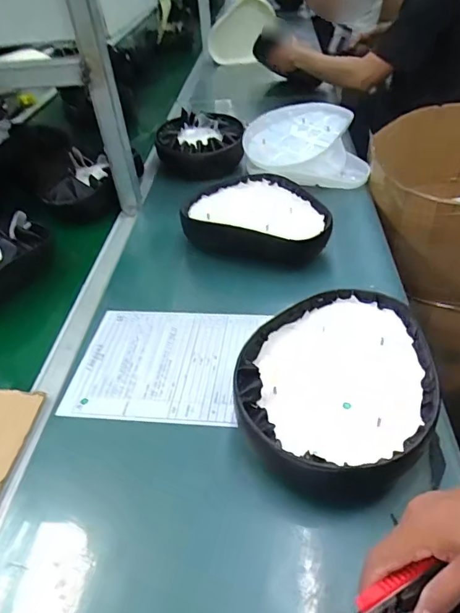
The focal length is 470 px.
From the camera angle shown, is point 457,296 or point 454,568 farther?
point 457,296

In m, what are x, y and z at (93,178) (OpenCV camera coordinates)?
(-0.298, -0.278, 1.029)

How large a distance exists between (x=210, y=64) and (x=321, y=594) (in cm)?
220.2

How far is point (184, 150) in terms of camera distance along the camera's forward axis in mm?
1149

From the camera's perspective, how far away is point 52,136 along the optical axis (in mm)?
1212

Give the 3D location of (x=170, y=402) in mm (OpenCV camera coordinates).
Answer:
(-78, 126, 619)

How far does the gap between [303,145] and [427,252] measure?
0.40 metres

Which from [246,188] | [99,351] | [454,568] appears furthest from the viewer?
[246,188]

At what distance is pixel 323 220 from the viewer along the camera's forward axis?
852 millimetres

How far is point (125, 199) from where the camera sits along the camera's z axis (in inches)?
40.92

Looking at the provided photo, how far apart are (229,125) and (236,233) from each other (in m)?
0.56

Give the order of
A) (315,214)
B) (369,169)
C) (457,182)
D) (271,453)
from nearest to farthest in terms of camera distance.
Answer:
(271,453) < (315,214) < (369,169) < (457,182)

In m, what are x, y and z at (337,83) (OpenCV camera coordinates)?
(0.365, -0.757, 1.600)

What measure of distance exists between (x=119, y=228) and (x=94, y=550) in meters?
0.71

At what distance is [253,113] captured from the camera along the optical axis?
1652mm

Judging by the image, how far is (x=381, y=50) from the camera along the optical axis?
151.2 centimetres

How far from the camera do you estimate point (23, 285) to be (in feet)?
3.23

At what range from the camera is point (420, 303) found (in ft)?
3.32

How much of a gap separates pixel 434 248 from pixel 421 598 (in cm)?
72.9

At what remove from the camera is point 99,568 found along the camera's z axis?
464 millimetres

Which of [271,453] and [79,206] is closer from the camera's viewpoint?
[271,453]

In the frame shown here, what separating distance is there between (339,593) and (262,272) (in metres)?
0.51
